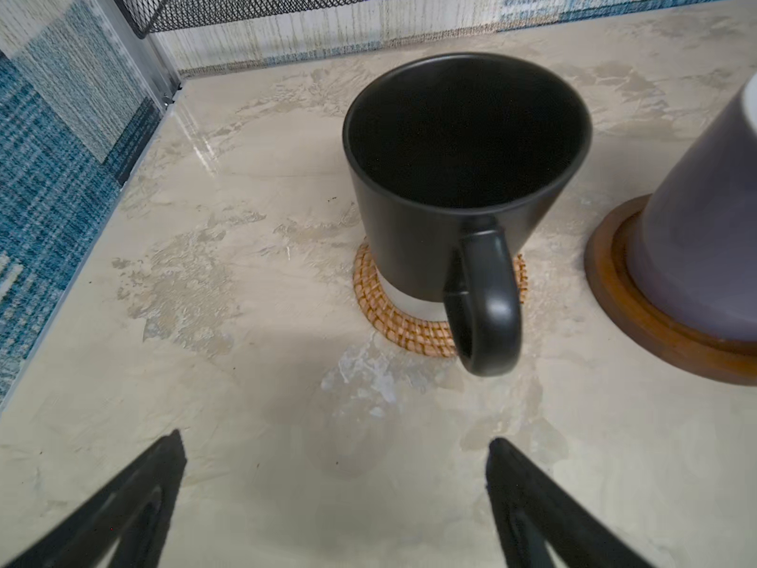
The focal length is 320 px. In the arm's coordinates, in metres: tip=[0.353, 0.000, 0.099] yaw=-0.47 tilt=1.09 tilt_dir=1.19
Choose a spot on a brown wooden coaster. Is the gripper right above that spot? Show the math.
Brown wooden coaster: at (664, 339)
Spot straight below the gripper: (359, 481)
Error right in the image: about 0.158 m
Error up in the image: about 0.052 m
Image right, in the arm's axes = (cos(yaw), sin(yaw)) = (cos(-0.47), sin(-0.47)) = (0.892, -0.453)
Image up, in the arm's axes = (-sin(yaw), cos(yaw)) = (0.453, 0.892)
Move = error right * image right + error up * image up = 0.158 * (0.892, -0.453) + 0.052 * (0.453, 0.892) = (0.164, -0.025) m
Goal = tip + move = (0.353, 0.000) + (0.164, -0.025) = (0.517, -0.025) m
Length of the move = sqrt(0.164^2 + (-0.025)^2) = 0.166 m
Lined up (within 0.02 m)? 0.166 >= 0.02, so no
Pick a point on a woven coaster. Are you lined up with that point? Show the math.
Woven coaster: at (392, 324)
Spot straight below the gripper: (359, 481)
Error right in the image: about 0.026 m
Error up in the image: about 0.075 m
Image right, in the arm's axes = (cos(yaw), sin(yaw)) = (cos(-0.47), sin(-0.47)) = (0.892, -0.453)
Image up, in the arm's axes = (-sin(yaw), cos(yaw)) = (0.453, 0.892)
Move = error right * image right + error up * image up = 0.026 * (0.892, -0.453) + 0.075 * (0.453, 0.892) = (0.057, 0.055) m
Goal = tip + move = (0.353, 0.000) + (0.057, 0.055) = (0.410, 0.055) m
Length of the move = sqrt(0.057^2 + 0.055^2) = 0.079 m
Lined up (within 0.02 m)? 0.079 >= 0.02, so no
